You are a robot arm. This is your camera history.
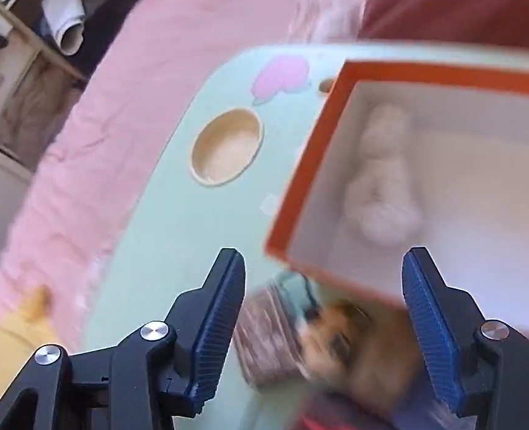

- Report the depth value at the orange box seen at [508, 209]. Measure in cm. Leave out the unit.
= 16.6
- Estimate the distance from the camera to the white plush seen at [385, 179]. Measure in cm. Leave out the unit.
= 18.4
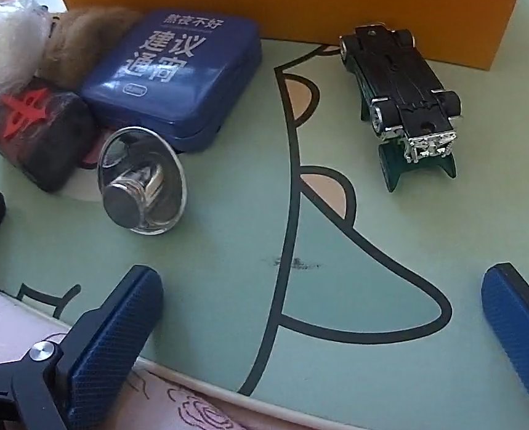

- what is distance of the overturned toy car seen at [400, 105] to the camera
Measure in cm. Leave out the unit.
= 10.2
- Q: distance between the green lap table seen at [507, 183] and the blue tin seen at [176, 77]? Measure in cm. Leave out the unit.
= 12.1
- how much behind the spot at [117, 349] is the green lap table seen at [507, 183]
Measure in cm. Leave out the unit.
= 2.8
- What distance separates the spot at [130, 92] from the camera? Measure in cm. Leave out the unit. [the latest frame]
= 12.4
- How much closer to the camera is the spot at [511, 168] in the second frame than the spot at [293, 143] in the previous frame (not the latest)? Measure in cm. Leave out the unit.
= 14.2
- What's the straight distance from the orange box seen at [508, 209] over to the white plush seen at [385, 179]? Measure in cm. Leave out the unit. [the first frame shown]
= 6.8
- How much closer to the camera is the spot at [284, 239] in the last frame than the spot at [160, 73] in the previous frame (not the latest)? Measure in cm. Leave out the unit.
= 53.7
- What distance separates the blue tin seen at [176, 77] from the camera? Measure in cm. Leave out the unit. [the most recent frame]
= 12.4
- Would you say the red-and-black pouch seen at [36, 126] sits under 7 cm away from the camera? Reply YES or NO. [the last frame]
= NO
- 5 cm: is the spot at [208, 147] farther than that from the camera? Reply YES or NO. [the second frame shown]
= YES
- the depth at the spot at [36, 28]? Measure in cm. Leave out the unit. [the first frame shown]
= 126.4
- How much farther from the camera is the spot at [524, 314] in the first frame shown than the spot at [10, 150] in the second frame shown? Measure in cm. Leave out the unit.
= 2.7
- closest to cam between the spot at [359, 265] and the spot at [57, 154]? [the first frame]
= spot at [359, 265]
